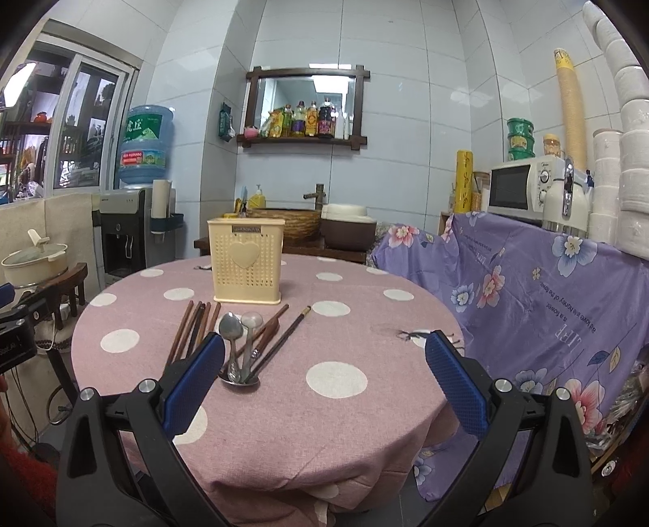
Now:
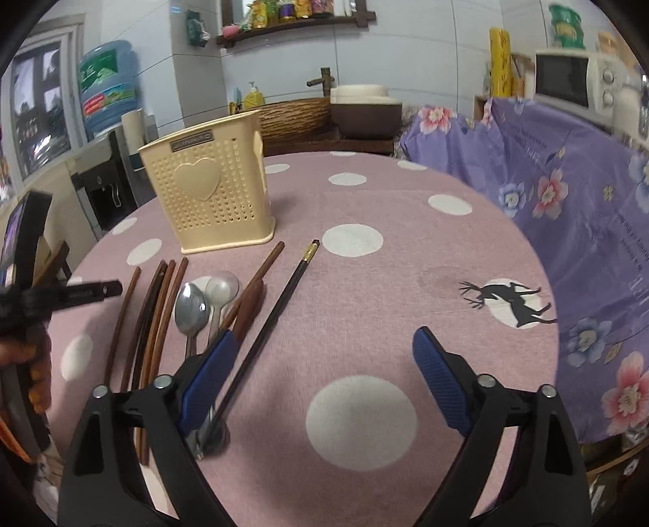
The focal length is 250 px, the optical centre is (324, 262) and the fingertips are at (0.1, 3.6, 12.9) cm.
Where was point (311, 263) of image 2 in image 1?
[306, 316]
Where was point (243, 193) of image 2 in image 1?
[269, 270]
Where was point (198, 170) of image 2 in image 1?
[246, 248]
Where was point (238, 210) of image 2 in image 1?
[263, 279]
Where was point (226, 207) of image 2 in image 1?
[256, 276]
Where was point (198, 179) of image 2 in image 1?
[244, 254]
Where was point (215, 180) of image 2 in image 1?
[254, 257]
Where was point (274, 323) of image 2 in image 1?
[286, 338]
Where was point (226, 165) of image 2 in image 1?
[264, 250]
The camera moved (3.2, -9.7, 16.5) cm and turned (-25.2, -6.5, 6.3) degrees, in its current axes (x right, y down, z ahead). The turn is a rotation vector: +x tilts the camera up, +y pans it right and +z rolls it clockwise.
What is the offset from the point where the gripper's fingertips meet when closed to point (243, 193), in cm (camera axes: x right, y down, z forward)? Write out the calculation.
Match in image 1: (269, 270)
Lens distortion: too large to triangulate
Estimated depth ≈ 26.3 cm
Right of the camera ≈ -9.1 cm
Down from the camera ≈ -7.7 cm
From the fingertips = (right, down, depth) - fingertips = (-9.1, -7.7, 26.3) - (0.1, 3.6, 12.9) = (-9.2, -11.3, 13.4) cm
Between the fingers? no
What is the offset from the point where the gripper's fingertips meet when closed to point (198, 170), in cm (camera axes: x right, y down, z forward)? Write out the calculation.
Match in image 1: (246, 248)
Lens distortion: too large to triangulate
Estimated depth ≈ 23.5 cm
Right of the camera ≈ -13.7 cm
Down from the camera ≈ -10.0 cm
From the fingertips = (right, down, depth) - fingertips = (-13.7, -10.0, 23.5) - (0.1, 3.6, 12.9) = (-13.8, -13.6, 10.6) cm
Between the fingers? no
